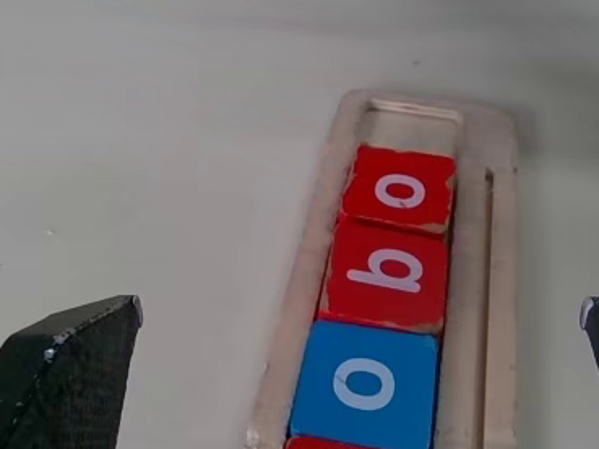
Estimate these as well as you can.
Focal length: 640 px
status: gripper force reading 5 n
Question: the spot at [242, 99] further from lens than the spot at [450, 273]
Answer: yes

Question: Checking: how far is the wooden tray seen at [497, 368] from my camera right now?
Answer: 6.1 inches

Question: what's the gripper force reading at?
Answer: 5 n

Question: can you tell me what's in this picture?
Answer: a wooden tray with red and blue letter blocks in it sits on a pale surface, with dark gripper fingers at the left and right edges.

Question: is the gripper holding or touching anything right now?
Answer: no, nothing

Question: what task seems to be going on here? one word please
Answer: spelling

